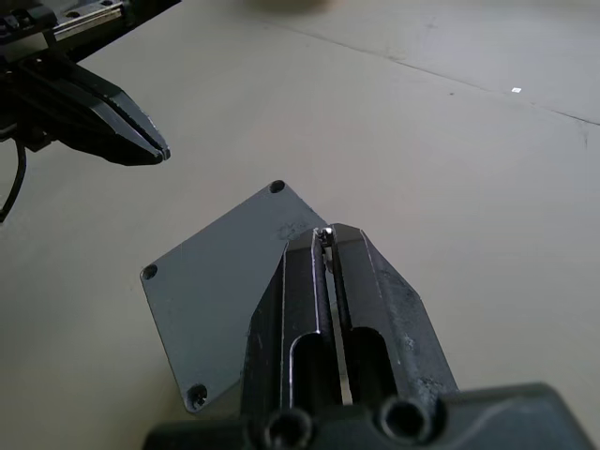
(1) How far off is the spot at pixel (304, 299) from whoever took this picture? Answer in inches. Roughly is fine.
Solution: Around 3 inches.
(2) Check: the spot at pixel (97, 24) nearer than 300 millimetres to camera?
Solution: Yes.
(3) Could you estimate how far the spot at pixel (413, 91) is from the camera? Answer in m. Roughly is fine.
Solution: 0.26 metres from the camera.
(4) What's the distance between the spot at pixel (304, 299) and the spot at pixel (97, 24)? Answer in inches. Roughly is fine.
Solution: Just about 7 inches.
